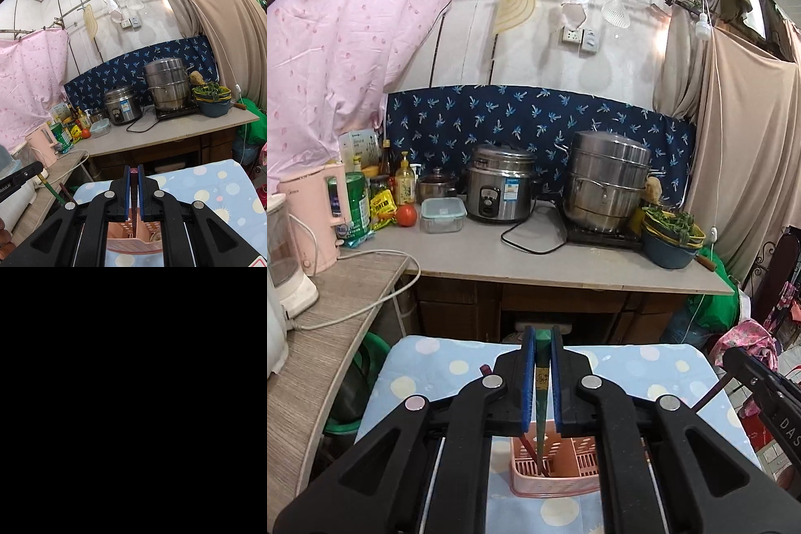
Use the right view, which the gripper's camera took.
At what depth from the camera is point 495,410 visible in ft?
0.221

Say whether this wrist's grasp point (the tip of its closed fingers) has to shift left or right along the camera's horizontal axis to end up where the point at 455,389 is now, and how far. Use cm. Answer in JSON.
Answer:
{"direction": "left", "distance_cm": 13.5}

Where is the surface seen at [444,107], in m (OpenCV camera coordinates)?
(-0.385, -0.673, 0.871)

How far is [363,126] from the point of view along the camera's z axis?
763 mm

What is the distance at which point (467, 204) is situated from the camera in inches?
33.75

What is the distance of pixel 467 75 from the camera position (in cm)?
87.7

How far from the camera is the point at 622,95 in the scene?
962 mm

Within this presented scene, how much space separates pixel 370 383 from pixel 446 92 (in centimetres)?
109.4

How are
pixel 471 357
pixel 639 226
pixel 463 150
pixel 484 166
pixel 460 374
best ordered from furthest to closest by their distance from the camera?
pixel 463 150 > pixel 639 226 > pixel 484 166 > pixel 471 357 > pixel 460 374

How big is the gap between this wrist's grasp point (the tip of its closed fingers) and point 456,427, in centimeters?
8.1

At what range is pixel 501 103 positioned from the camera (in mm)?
877

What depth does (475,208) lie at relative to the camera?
82.8cm

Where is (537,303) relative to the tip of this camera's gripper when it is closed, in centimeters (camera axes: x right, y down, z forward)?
(0.9, 7.9, 65.2)

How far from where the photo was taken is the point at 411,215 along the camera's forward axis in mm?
766

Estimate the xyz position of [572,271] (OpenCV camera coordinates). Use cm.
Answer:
(10.4, 1.3, 67.5)

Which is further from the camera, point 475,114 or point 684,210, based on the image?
point 684,210

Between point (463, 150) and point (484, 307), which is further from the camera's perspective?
point (463, 150)

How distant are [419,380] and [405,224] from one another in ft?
1.871

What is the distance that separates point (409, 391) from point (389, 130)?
1090 mm

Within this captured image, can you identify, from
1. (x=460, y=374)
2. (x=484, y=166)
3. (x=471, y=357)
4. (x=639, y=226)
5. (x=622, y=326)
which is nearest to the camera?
(x=460, y=374)

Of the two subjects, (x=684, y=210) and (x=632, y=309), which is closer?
(x=632, y=309)

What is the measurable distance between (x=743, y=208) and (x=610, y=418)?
4.661 ft

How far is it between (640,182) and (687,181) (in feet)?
1.523

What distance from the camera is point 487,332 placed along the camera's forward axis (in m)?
0.881

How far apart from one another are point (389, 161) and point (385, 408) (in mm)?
912

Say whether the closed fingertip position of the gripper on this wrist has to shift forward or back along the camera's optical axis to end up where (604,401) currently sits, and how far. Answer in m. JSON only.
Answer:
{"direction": "back", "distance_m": 0.066}

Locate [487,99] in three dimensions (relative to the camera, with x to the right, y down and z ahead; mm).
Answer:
(-194, -689, 864)
